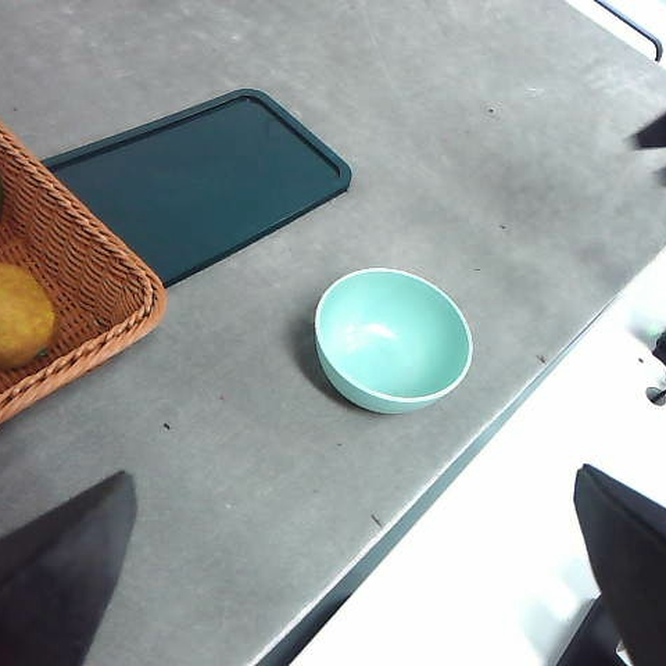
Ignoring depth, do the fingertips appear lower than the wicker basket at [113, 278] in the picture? yes
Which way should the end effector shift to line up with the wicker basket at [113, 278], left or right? left
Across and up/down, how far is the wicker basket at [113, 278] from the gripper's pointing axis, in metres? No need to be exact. left: 0.17 metres; down: 0.05 metres
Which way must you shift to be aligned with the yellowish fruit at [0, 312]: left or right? left
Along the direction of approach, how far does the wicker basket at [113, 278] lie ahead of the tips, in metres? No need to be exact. 0.32 metres
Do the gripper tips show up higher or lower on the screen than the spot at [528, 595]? higher
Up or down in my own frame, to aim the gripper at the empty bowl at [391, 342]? down
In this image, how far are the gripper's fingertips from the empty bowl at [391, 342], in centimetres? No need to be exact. 39 centimetres
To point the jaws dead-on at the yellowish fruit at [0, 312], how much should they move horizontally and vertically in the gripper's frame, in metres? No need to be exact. left: 0.22 metres; down: 0.05 metres
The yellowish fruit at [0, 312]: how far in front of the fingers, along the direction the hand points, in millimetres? 267 millimetres
